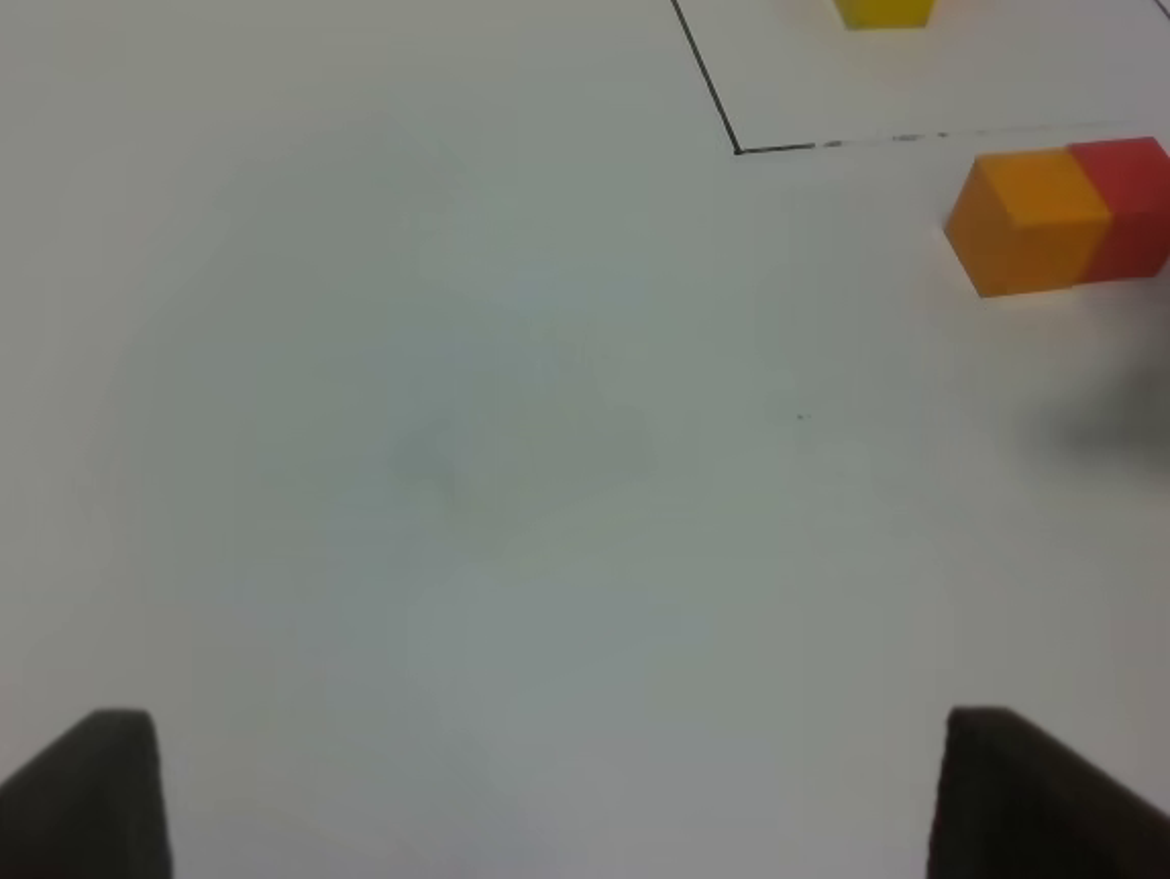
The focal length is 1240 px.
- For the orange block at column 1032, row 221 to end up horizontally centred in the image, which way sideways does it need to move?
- left
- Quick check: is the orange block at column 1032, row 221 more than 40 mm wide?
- yes
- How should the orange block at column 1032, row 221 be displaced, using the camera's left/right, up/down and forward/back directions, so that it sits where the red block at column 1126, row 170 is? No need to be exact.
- right 42 mm, up 22 mm, forward 16 mm
